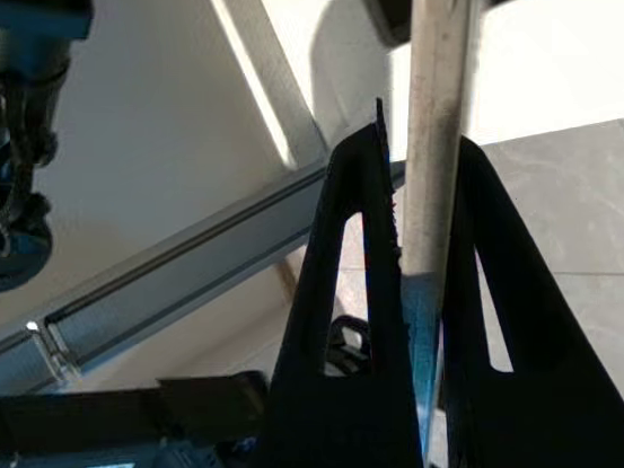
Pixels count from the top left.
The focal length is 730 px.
Which object has the greater depth, the spot at pixel 267,10 or the spot at pixel 560,220? -> The spot at pixel 560,220
How far do you reckon the spot at pixel 369,0 is from the spot at pixel 7,105? -> 359 millimeters
Distance from the spot at pixel 27,40 to the spot at pixel 267,10? -> 447 millimeters
Estimate the true distance between the spot at pixel 560,220 and the spot at pixel 277,87. -> 1161 millimeters
Quick sanity check: the spot at pixel 94,231 more than 990 millimeters out from the camera? -> Nope
Need depth of the spot at pixel 277,87 from the camera. -> 756 millimeters
